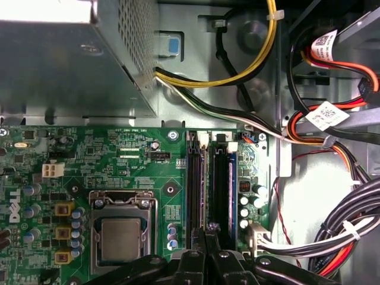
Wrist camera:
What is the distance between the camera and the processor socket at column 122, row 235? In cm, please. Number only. 18.1
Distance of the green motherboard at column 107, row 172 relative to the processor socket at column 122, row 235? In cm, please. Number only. 5.0
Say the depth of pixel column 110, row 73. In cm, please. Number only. 8.1
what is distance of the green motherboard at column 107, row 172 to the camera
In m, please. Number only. 0.187
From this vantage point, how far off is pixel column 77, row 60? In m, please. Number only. 0.068
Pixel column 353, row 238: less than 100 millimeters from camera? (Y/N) N.
